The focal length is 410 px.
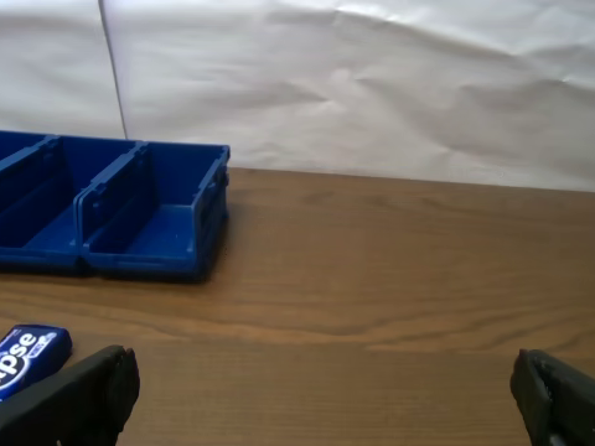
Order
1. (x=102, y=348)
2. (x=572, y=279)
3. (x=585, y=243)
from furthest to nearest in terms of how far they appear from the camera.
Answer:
(x=585, y=243)
(x=572, y=279)
(x=102, y=348)

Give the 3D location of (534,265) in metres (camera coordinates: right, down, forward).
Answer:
(0.265, 0.048, 0.431)

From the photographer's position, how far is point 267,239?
459 mm

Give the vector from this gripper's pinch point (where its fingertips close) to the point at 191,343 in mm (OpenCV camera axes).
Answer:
(-90, 63, 225)

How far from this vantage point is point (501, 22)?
1.636ft

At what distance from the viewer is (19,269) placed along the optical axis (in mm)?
388

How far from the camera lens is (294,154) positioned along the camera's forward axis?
606 millimetres

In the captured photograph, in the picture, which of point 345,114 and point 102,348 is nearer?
point 102,348

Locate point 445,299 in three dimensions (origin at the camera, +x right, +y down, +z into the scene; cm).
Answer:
(14.2, 7.3, 37.8)

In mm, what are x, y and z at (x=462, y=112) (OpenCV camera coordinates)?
(235, -157, 558)

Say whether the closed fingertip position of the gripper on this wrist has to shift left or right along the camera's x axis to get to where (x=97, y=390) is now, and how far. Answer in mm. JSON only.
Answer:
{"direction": "left", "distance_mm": 49}

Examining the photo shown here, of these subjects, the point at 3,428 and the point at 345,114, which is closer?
the point at 3,428

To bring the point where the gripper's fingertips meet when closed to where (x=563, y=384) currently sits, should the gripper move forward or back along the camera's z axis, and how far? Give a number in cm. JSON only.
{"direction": "back", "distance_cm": 2.4}

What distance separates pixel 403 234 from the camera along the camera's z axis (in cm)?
47.8

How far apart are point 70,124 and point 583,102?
729mm

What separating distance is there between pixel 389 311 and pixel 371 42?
35.2 cm

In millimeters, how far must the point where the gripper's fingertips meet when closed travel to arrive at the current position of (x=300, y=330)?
247

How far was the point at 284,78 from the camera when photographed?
550mm

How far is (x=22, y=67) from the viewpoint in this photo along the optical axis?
571mm

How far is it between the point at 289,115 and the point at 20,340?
16.06 inches

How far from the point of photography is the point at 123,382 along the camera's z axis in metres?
0.095

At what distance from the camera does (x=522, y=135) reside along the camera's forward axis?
0.571m

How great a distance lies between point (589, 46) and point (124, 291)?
627 millimetres

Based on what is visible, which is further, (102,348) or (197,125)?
(197,125)

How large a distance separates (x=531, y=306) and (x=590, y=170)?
359mm

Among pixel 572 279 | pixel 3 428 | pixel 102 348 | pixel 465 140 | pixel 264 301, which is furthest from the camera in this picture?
pixel 465 140

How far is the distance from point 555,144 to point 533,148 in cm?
3.3
